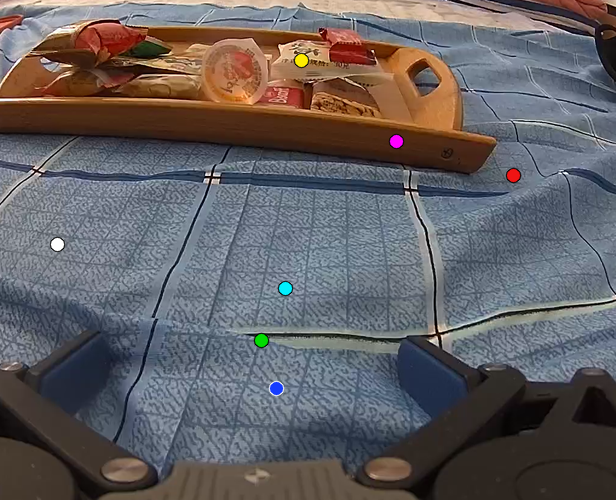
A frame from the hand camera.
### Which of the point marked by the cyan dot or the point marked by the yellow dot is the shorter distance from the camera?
point marked by the cyan dot

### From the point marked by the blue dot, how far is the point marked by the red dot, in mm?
223

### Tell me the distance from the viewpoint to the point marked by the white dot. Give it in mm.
179

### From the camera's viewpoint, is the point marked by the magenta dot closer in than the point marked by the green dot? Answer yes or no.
No

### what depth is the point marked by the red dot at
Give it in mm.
274

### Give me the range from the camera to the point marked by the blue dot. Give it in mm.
131

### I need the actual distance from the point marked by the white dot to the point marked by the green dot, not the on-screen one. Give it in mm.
104

